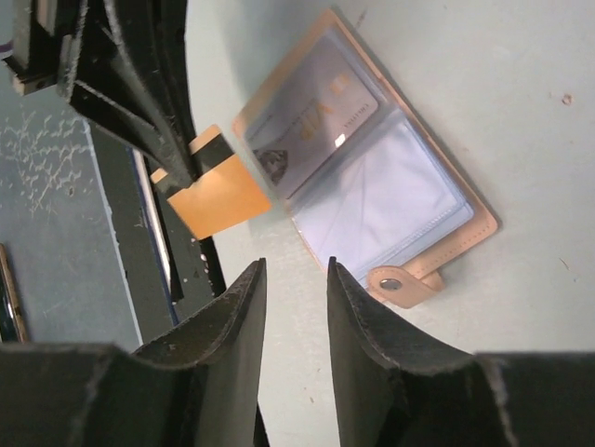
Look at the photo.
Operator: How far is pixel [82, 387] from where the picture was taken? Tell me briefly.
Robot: Somewhere near 1.2 in.
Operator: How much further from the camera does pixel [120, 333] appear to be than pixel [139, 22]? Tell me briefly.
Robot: Estimated 9.5 in.
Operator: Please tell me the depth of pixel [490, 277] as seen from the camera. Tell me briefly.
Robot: Roughly 8.0 in.
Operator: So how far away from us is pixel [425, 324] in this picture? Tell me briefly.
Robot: About 8.9 in from the camera.
